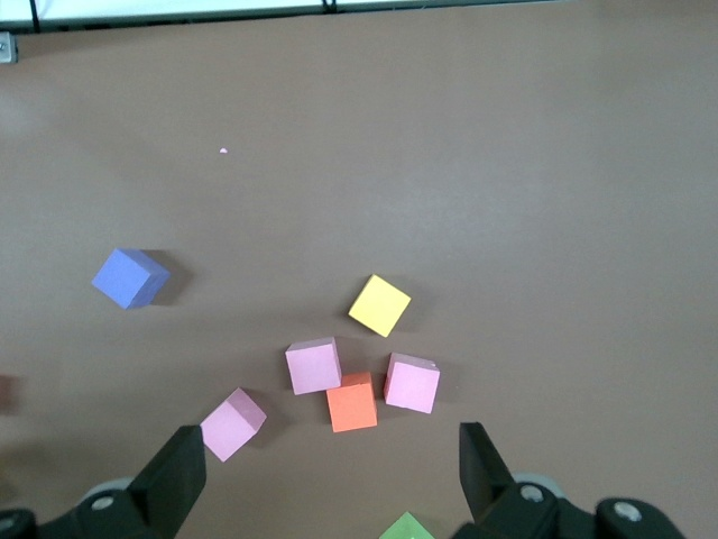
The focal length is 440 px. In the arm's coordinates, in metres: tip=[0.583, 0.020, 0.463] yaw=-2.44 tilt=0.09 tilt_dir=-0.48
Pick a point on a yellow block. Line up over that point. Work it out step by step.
Yellow block: at (379, 303)
Going straight down, the gripper lands at: (361, 307)
Error right in the image ≈ 0.024 m
Error up in the image ≈ 0.005 m
Image right, in the arm's axes = (cos(yaw), sin(yaw)) = (cos(-2.44), sin(-2.44)) = (-0.764, -0.645)
Image up, in the arm's axes = (-sin(yaw), cos(yaw)) = (0.645, -0.764)
Move = error right × image right + error up × image up = 0.024 × (-0.764, -0.645) + 0.005 × (0.645, -0.764) = (-0.015, -0.019) m
New position = tip + move = (0.583, 0.020) + (-0.015, -0.019) = (0.568, 0.001) m
Length of the move = √((-0.015)² + (-0.019)²) = 0.024 m
Lined up already (within 0.02 m)? 0.024 ≥ 0.02, so no
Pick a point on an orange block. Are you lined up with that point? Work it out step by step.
Orange block: at (352, 404)
Going straight down, the gripper lands at: (361, 307)
Error right in the image ≈ -0.014 m
Error up in the image ≈ -0.130 m
Image right, in the arm's axes = (cos(yaw), sin(yaw)) = (cos(-2.44), sin(-2.44)) = (-0.764, -0.645)
Image up, in the arm's axes = (-sin(yaw), cos(yaw)) = (0.645, -0.764)
Move = error right × image right + error up × image up = -0.014 × (-0.764, -0.645) + (-0.130) × (0.645, -0.764) = (-0.073, 0.108) m
New position = tip + move = (0.583, 0.020) + (-0.073, 0.108) = (0.510, 0.128) m
Length of the move = √((-0.073)² + 0.108²) = 0.130 m
Lined up (within 0.02 m)? 0.130 ≥ 0.02, so no
